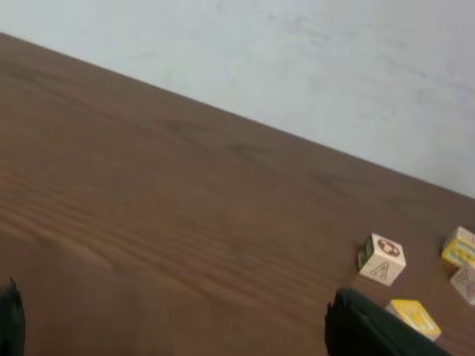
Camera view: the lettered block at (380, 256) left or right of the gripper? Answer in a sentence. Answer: To bring the tool in line with the lettered block at (380, 256), nudge it right.
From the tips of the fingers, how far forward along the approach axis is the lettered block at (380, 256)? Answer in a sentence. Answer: Along where the gripper points, the separation between its tips and the lettered block at (380, 256) is 23.6 centimetres.
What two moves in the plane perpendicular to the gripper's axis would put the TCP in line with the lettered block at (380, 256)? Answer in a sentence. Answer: Aligning the claw with the lettered block at (380, 256) in the gripper's frame takes 18.1 centimetres right and 17.7 centimetres down.
